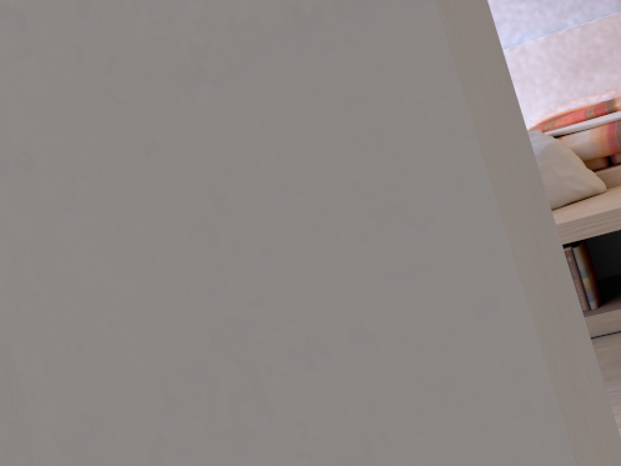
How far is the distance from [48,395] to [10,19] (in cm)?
36

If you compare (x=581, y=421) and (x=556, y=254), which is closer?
(x=581, y=421)

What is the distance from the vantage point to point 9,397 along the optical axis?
3.59 ft

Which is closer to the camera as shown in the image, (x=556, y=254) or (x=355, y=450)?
(x=355, y=450)

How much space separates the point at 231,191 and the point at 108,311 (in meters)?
0.17

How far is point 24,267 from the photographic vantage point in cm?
106

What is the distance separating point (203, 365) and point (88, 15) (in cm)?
33

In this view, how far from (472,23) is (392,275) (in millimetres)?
245

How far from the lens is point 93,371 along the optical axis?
1.05 metres

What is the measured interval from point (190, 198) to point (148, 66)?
0.40 ft

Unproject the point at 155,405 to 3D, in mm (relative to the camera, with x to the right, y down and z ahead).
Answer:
(-142, 158, 1034)

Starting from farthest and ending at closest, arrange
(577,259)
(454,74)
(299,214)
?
(577,259)
(299,214)
(454,74)

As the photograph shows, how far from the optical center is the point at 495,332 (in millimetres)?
908

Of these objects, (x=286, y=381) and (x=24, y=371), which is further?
(x=24, y=371)

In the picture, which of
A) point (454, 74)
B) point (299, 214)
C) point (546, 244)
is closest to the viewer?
point (454, 74)

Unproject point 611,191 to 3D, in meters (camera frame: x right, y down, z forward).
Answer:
(0.89, -0.12, 3.26)

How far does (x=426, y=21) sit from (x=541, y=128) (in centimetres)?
458

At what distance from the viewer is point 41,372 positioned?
107 centimetres

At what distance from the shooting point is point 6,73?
3.41 feet

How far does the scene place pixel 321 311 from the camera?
0.96 metres

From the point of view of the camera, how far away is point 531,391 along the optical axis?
2.97 feet

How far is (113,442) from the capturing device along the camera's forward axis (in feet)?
3.47

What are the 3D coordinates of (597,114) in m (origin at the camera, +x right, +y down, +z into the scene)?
(1.36, -0.56, 5.20)
